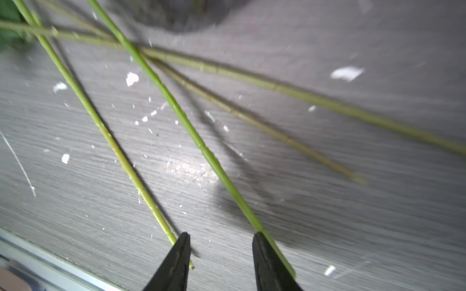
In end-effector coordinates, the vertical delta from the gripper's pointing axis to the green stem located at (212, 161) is 3.3 centimeters up.
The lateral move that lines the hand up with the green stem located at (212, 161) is 0.6 centimeters to the left.
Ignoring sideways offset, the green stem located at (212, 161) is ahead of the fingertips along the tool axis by 2.7 centimeters.
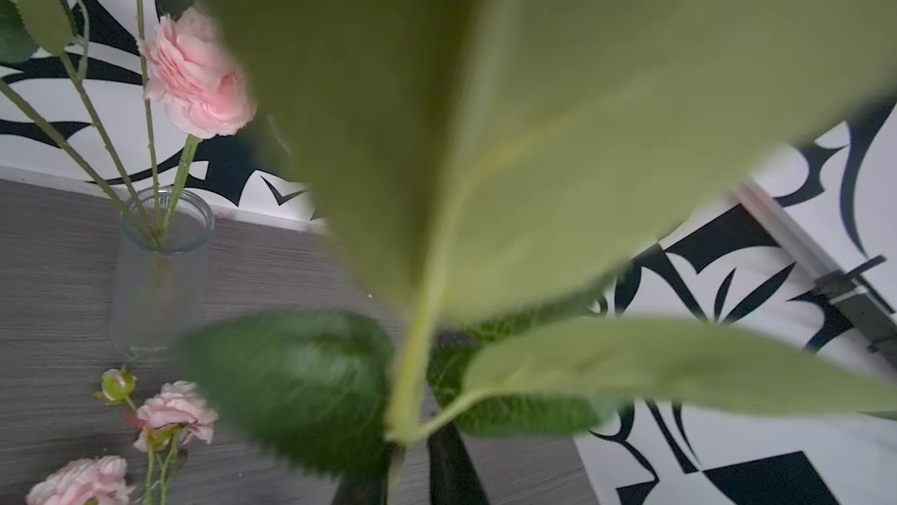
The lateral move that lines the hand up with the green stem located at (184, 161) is 18.2 centimeters to the left.
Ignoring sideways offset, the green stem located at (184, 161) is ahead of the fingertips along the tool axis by 23.3 centimeters.
